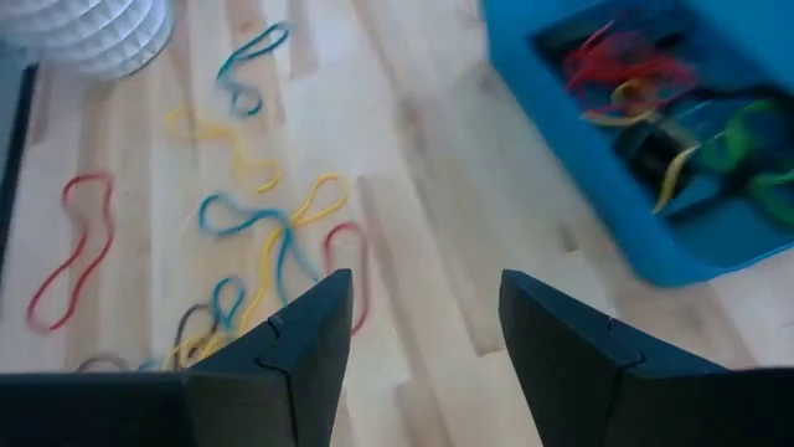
Up/down to aim the jaws at the blue bin at pixel <742, 36> (camera frame)	up
the blue bin at pixel <742, 36> left or right of hand	right
the white pot at pixel <101, 36> lateral displacement from the gripper axis	0.295 m left
